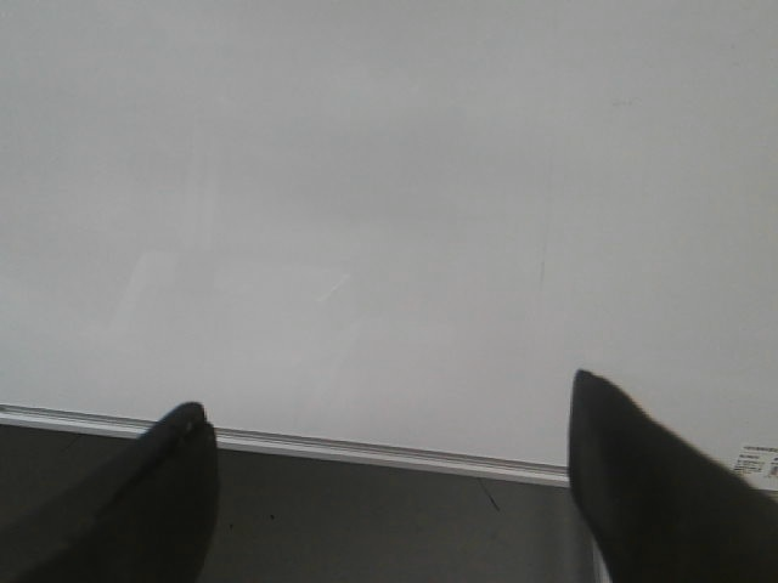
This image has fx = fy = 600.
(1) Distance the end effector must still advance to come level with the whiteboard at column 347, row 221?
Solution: That'd be 22.2 centimetres.
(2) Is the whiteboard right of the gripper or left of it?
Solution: Left, judging by the image.
